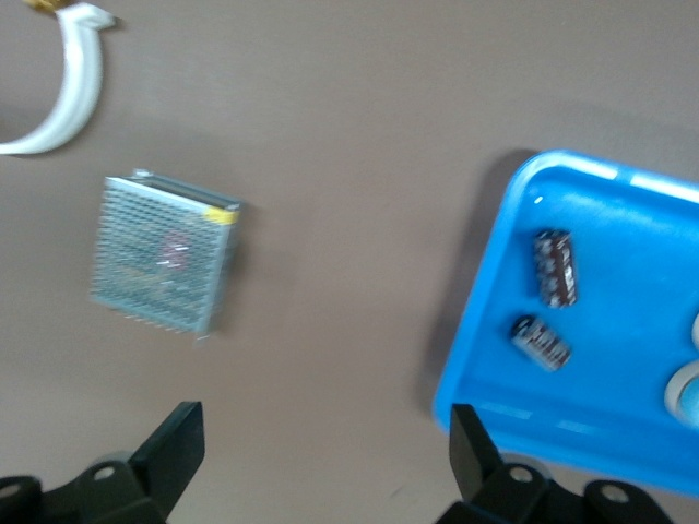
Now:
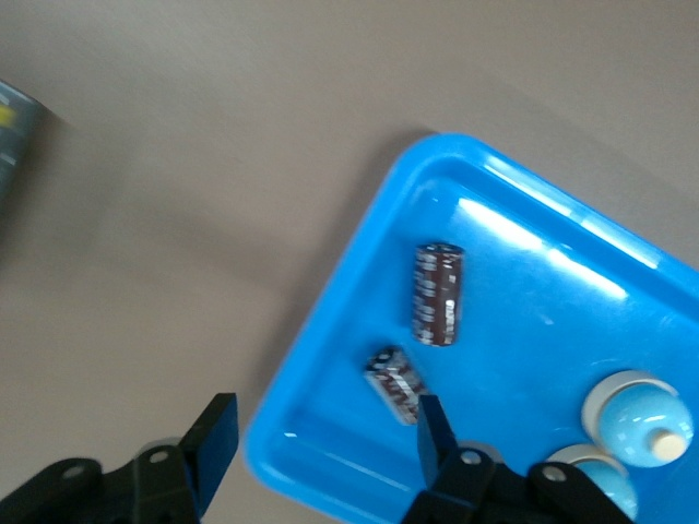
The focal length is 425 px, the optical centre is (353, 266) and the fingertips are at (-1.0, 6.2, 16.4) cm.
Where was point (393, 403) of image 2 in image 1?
[541, 355]
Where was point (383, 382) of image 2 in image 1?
[529, 342]
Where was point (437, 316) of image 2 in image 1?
[559, 284]
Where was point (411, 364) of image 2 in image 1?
[545, 324]
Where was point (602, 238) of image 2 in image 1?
[678, 197]
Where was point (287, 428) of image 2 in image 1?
[461, 395]
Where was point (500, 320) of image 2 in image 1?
[609, 276]
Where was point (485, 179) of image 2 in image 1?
[578, 176]
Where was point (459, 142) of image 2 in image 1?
[556, 155]
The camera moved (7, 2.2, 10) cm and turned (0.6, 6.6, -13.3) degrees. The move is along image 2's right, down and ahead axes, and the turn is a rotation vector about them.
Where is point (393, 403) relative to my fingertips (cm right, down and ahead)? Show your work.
Match in image 1: (541, 355)
Lens distortion: small
With the camera's turn undone = (541, 355) rotated by (-0.6, -6.6, 13.3) degrees = (461, 390)
Parallax in x = 461 - 393 = 68 px
Pixels from centre = 461 - 353 = 108 px
Depth = (focal length · move right - pixels from centre · move ahead) / parallax = (425 · 7 - 108 · 10) / 68 = (2975 - 1080) / 68 = 1895 / 68 = 27.9 cm
Right of the camera = (x - centre x) · depth / focal length = (393 - 353) · 27.9 / 425 = 2.6 cm
Down from the camera = (y - centre y) · depth / focal length = (403 - 266) · 27.9 / 425 = 9.0 cm
Offset = (right, down, depth) - fingertips = (2.6, 9.0, 27.9) - (-1.0, 6.2, 16.4) = (3.6, 2.8, 11.5) cm
Is that point where the fingertips would close? no
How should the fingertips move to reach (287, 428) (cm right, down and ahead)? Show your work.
Match in image 1: (461, 395)
Lens distortion: small
With the camera's turn undone = (461, 395) rotated by (-0.6, -6.6, 13.3) degrees = (379, 413)
Parallax in x = 379 - 287 = 92 px
Pixels from centre = 379 - 353 = 26 px
Depth = (focal length · move right - pixels from centre · move ahead) / parallax = (425 · 7 - 26 · 10) / 92 = (2975 - 260) / 92 = 2715 / 92 = 29.5 cm
Right of the camera = (x - centre x) · depth / focal length = (287 - 353) · 29.5 / 425 = -4.6 cm
Down from the camera = (y - centre y) · depth / focal length = (428 - 266) · 29.5 / 425 = 11.2 cm
Offset = (right, down, depth) - fingertips = (-4.6, 11.2, 29.5) - (-1.0, 6.2, 16.4) = (-3.6, 5.0, 13.1) cm
Is that point where the fingertips would close? no
